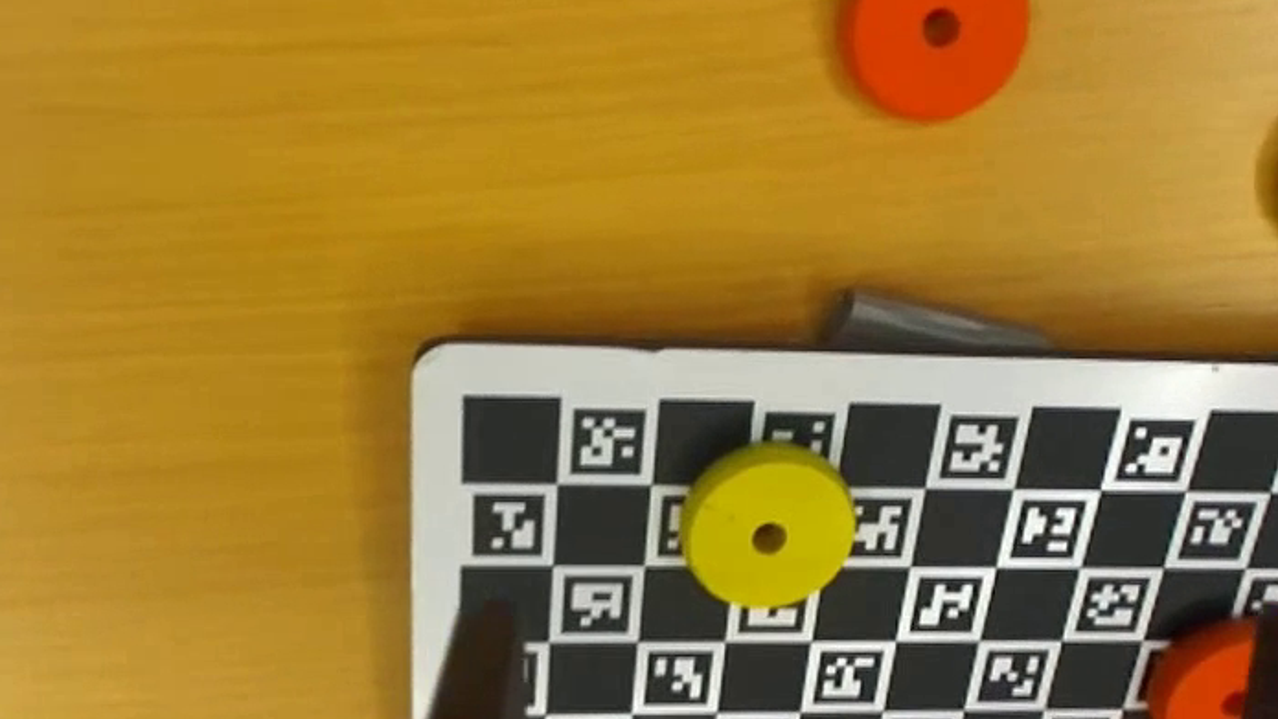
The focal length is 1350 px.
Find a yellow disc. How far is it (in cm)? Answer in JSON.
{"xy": [765, 515], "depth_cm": 28.1}
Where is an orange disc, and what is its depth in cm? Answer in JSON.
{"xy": [936, 6], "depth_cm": 26.2}
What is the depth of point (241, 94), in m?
0.263
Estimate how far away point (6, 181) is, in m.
0.264
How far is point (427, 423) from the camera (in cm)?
27.4
